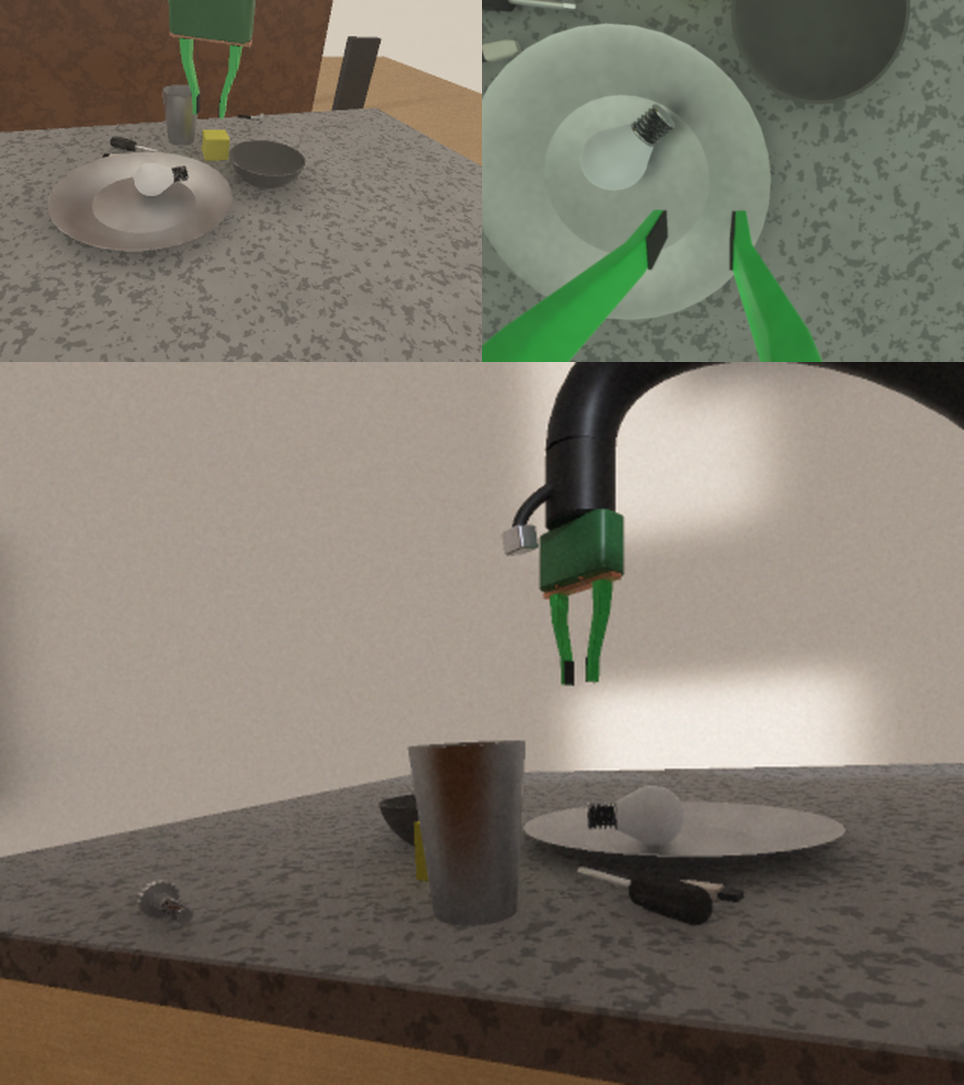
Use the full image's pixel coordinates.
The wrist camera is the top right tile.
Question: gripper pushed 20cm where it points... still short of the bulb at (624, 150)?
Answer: No

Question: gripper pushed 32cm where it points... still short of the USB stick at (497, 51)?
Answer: No

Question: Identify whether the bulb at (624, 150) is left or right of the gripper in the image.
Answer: Left, that's it.

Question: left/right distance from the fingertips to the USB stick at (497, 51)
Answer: 19.5cm to the left, roughly.

